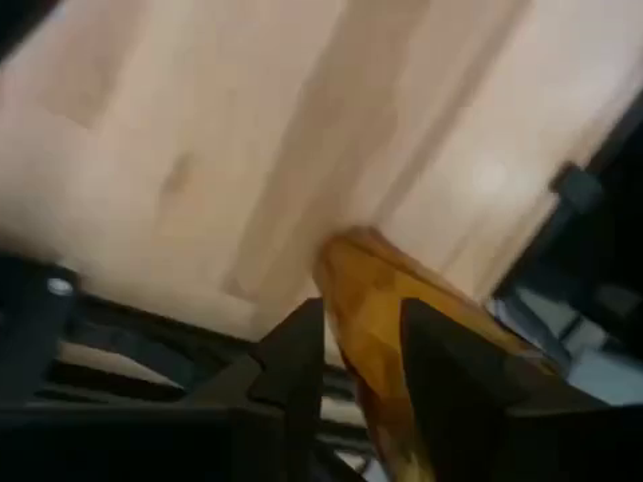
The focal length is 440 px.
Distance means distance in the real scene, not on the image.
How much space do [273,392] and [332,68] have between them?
232mm

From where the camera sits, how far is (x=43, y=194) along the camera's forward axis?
235 millimetres

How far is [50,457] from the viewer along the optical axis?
0.036 meters

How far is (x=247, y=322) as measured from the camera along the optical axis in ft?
1.027

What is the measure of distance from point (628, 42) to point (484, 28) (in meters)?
0.133

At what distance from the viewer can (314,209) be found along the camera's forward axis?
0.292 m

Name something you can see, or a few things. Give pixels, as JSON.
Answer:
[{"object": "amber wooden cup", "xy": [362, 322]}]

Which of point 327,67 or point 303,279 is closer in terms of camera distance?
point 327,67

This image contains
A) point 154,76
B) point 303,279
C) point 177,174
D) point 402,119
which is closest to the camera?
point 154,76

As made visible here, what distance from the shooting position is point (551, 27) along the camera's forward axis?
0.294 metres

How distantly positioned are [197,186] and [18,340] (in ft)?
0.424

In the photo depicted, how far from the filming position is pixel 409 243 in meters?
0.329

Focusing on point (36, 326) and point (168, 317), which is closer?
point (36, 326)

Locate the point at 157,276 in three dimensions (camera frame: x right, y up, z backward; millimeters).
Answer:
(-104, -23, -276)

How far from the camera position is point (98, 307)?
0.265m

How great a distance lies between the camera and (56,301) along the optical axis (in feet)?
0.798

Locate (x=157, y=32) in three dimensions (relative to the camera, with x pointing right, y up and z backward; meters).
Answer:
(-0.084, 0.106, -0.221)

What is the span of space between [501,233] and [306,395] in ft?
1.060
